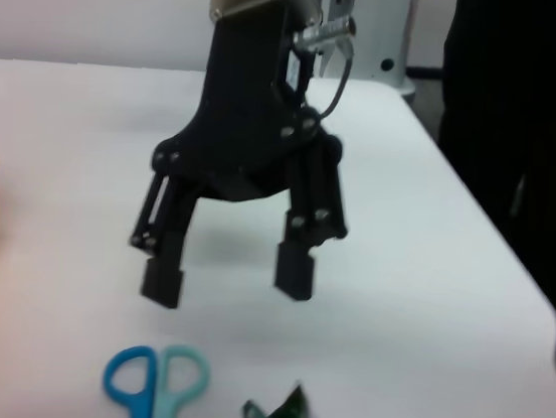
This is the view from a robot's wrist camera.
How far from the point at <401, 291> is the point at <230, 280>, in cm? About 11.2 cm, straight-line.
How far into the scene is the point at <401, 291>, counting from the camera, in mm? 404 mm, roughly.
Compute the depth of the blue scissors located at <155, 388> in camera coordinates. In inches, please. I'd estimate 12.1 in.
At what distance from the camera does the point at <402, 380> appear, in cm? That's 33.8 cm.
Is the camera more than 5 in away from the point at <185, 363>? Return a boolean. true
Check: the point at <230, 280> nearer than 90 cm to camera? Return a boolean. true
